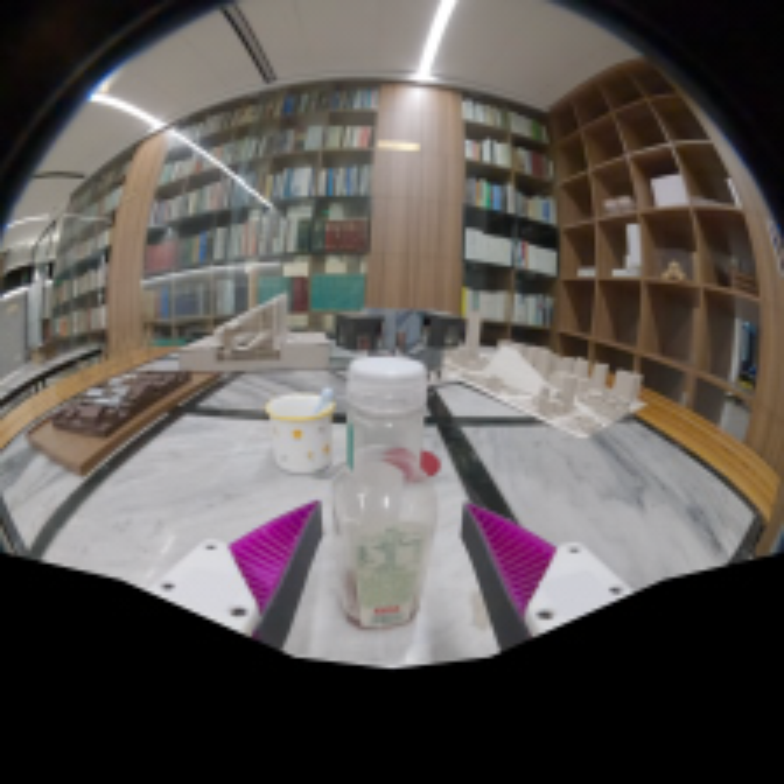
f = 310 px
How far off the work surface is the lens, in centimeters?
The camera is at 23.9 cm.
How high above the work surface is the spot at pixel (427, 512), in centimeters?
It's 12.6 cm up.
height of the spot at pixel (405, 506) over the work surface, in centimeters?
Its height is 13.2 cm.
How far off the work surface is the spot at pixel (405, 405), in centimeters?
Its height is 18.7 cm.
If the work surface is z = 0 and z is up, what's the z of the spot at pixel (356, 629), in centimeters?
Its height is 0.0 cm.
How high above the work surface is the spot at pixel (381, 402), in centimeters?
It's 18.9 cm up.
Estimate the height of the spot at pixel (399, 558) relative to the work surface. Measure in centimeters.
Its height is 9.6 cm.
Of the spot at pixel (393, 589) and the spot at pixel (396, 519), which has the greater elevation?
It's the spot at pixel (396, 519).
